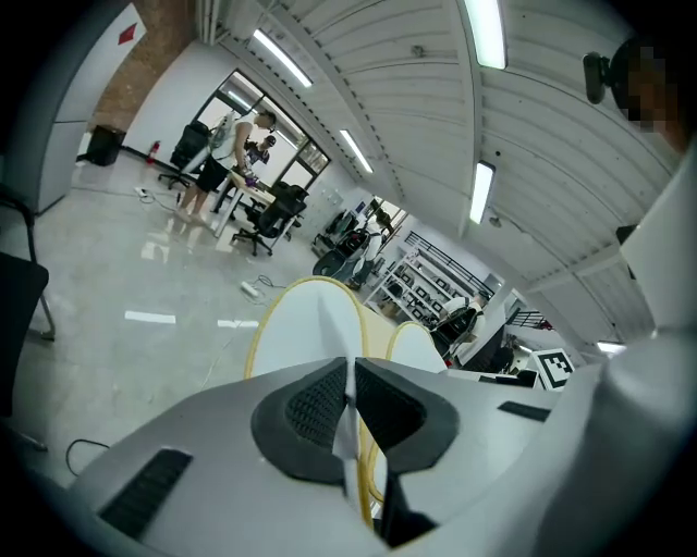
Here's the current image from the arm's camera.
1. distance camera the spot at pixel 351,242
2272 millimetres
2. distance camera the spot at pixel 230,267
1683 millimetres
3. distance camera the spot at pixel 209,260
1492 millimetres
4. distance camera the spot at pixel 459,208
2941 millimetres
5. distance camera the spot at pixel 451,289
3246 millimetres
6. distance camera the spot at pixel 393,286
3974 millimetres
